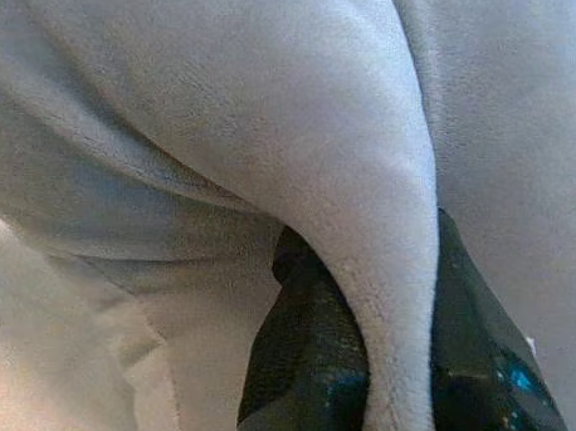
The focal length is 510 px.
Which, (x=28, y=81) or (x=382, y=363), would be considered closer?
(x=382, y=363)

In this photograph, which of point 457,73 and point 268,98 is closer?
point 268,98

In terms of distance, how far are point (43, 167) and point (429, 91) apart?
78 millimetres

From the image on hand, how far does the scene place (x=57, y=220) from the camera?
0.388ft

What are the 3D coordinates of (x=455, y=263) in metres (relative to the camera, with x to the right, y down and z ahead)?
(0.022, 0.006, 0.065)

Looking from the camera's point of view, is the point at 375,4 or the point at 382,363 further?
the point at 375,4

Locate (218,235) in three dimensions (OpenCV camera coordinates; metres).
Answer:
(-0.015, 0.005, 0.117)

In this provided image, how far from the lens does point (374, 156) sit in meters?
0.066

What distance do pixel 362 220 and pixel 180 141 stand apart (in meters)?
0.039

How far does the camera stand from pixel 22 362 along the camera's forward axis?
0.310 meters

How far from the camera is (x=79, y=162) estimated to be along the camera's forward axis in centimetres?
10.2

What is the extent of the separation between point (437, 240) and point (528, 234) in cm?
4.1

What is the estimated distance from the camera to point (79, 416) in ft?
0.960

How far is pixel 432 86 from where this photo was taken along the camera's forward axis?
97mm

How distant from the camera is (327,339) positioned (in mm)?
61

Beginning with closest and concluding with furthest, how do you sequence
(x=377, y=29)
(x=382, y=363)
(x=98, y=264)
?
(x=382, y=363) → (x=377, y=29) → (x=98, y=264)

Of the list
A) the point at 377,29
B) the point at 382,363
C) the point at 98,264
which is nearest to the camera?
the point at 382,363

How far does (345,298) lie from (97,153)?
0.057 m

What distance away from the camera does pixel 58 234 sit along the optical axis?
0.400ft

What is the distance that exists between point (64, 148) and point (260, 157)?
46 millimetres

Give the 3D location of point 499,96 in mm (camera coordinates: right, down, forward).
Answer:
(43, -24, 100)

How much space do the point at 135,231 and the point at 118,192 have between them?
14 millimetres

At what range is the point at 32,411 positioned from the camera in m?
0.291
